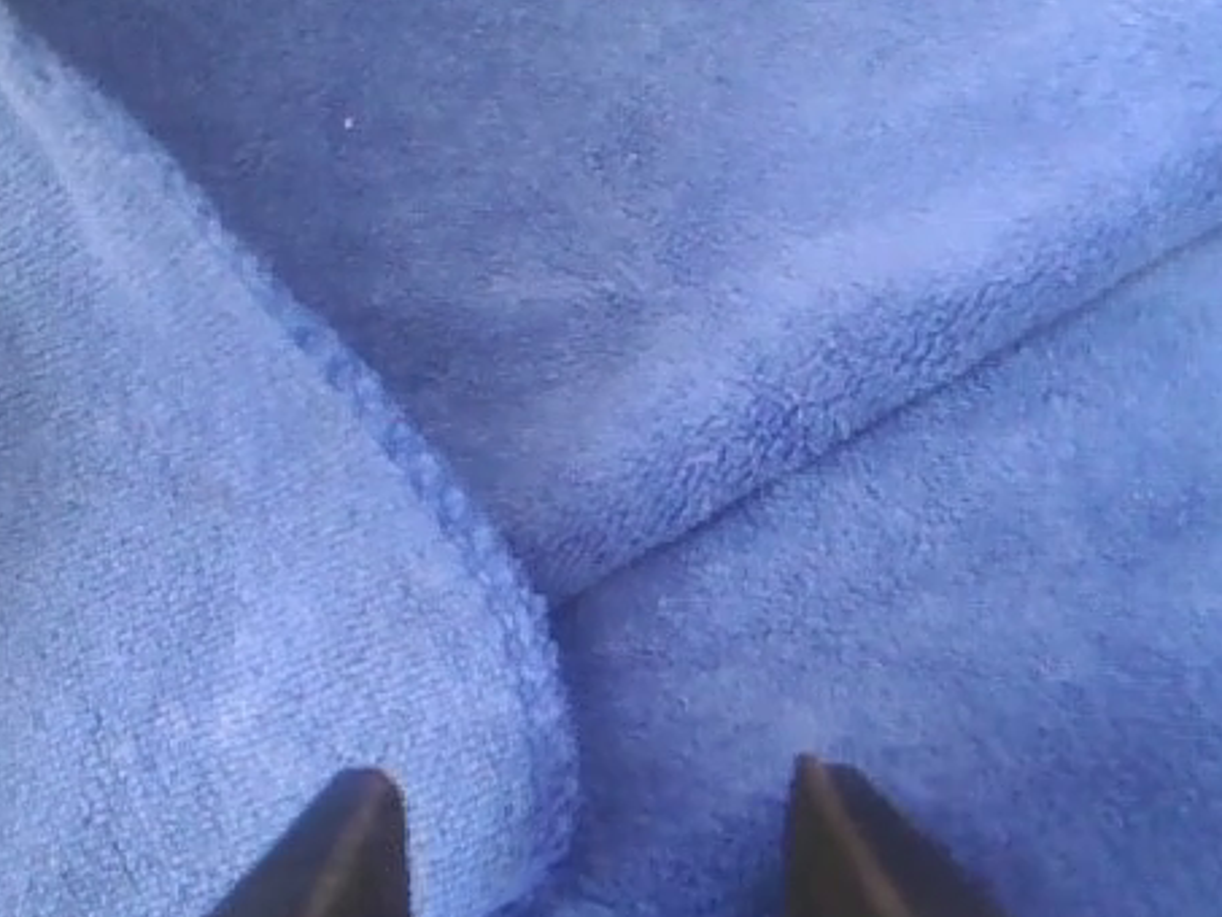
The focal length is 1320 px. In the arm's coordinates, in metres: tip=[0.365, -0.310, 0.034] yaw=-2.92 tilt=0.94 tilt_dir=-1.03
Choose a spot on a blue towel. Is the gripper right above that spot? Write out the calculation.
Blue towel: pixel (859, 435)
Spot straight below the gripper: (621, 881)
Gap right in the picture ≈ 0.027 m
Gap up in the picture ≈ 0.043 m
Picture right, in the arm's axes = (cos(yaw), sin(yaw)) = (cos(-2.92), sin(-2.92)) = (-0.976, -0.220)
Picture up, in the arm's axes = (-sin(yaw), cos(yaw)) = (0.220, -0.976)
Move = gap right × picture right + gap up × picture up = 0.027 × (-0.976, -0.220) + 0.043 × (0.220, -0.976) = (-0.017, -0.048) m
Target = tip + move = (0.365, -0.310) + (-0.017, -0.048) = (0.348, -0.358) m
Length of the move = √((-0.017)² + (-0.048)²) = 0.051 m
Lined up (within 0.02 m)? 0.051 ≥ 0.02, so no
